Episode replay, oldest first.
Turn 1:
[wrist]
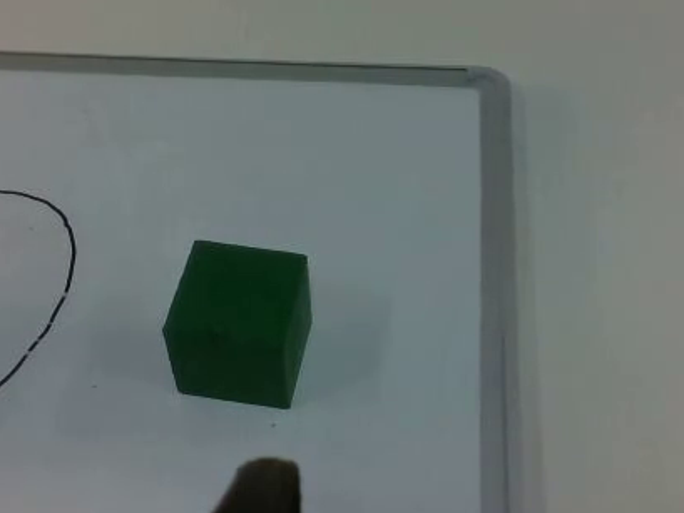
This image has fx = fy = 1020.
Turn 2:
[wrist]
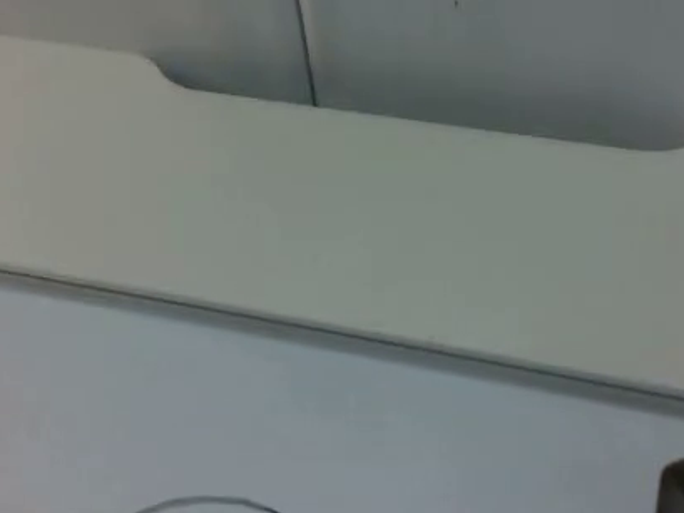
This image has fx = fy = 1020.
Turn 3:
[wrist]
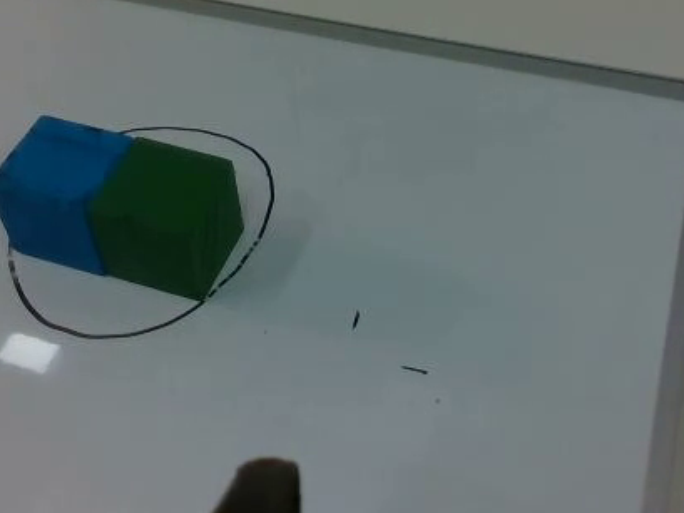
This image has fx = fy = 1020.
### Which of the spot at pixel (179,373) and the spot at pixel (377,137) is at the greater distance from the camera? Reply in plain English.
The spot at pixel (377,137), by depth.

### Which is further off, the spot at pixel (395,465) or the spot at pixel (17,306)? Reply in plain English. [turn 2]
The spot at pixel (17,306) is the farther one.

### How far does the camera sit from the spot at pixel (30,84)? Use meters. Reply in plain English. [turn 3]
0.576 meters.

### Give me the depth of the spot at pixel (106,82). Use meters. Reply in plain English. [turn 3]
Around 0.576 meters.

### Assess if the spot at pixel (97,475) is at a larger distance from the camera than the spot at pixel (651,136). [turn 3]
no

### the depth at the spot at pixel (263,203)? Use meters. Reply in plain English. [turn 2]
Its depth is about 0.648 meters.

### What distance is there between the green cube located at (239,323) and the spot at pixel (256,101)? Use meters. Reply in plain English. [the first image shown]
About 0.203 meters.

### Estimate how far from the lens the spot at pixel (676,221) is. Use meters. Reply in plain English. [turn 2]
I'd estimate 0.605 meters.

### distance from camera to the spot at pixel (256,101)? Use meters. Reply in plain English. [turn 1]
Roughly 0.566 meters.

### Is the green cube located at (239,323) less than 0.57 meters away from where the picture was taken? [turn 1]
yes

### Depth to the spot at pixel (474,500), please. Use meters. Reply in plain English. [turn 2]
I'd say 0.494 meters.

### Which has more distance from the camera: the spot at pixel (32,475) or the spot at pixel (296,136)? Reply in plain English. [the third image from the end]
Probably the spot at pixel (296,136).

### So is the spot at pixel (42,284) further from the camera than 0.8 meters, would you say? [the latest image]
no

